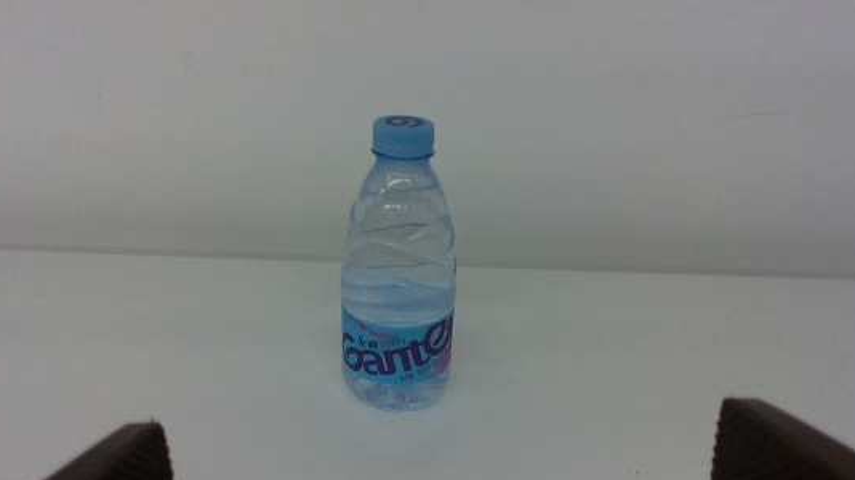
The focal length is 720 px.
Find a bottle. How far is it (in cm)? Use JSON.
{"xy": [399, 264], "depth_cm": 38.9}
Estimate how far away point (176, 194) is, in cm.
63.9
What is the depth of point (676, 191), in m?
0.647
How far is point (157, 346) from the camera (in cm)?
48.5
